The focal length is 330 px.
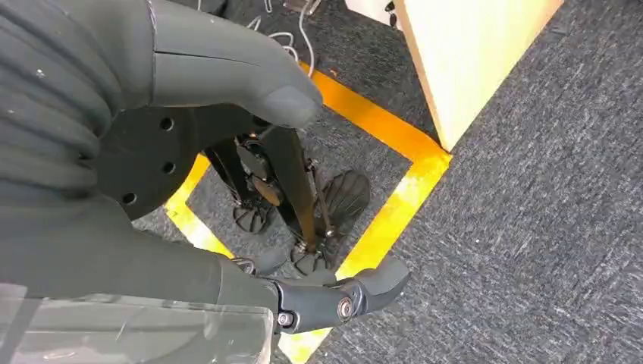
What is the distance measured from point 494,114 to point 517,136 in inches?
2.35

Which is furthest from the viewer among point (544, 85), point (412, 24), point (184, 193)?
point (184, 193)

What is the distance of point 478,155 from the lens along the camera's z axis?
625mm

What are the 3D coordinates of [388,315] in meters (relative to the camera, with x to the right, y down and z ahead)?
(0.128, 0.252, 0.628)

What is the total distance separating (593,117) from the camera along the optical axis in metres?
0.566

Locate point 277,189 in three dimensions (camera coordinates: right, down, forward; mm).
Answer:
(-61, 7, 459)

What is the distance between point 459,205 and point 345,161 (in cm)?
25.8

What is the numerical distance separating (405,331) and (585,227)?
0.355 m

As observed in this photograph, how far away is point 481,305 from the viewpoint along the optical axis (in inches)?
22.47

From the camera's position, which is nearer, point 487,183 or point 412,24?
point 412,24

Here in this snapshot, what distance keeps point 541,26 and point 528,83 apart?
112 mm

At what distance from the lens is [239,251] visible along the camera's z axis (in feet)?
2.571

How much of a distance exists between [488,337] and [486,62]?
456 millimetres

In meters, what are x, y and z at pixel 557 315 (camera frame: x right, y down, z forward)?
(0.383, 0.213, 0.527)

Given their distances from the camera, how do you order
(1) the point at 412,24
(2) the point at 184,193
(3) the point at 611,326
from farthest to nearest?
(2) the point at 184,193 → (3) the point at 611,326 → (1) the point at 412,24

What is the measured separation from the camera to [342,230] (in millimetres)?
696

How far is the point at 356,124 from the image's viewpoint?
75.2cm

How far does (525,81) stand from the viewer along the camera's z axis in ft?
2.026

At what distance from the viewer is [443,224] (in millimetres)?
625

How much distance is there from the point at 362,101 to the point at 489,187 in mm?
333

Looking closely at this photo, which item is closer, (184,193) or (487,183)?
(487,183)

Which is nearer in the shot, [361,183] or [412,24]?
[412,24]

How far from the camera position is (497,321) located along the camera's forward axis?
55.6 centimetres
